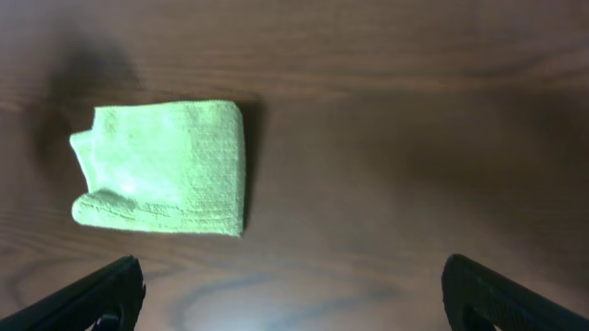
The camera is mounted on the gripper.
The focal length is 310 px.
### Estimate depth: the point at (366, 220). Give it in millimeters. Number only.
276

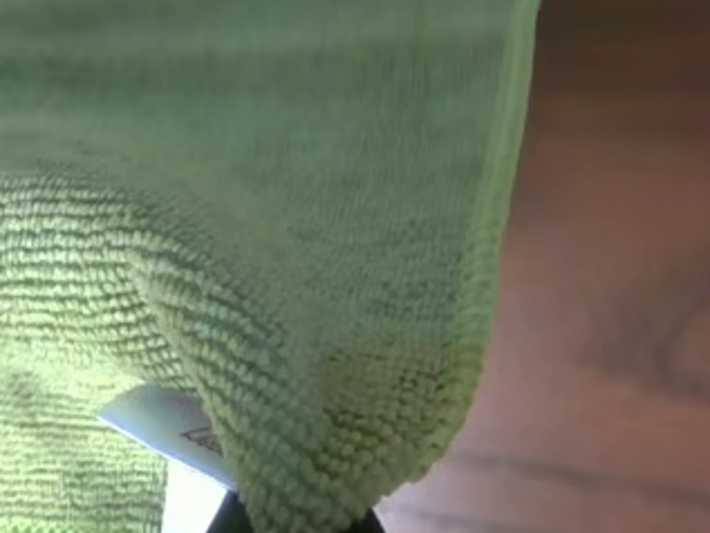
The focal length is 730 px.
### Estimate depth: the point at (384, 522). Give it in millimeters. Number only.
187

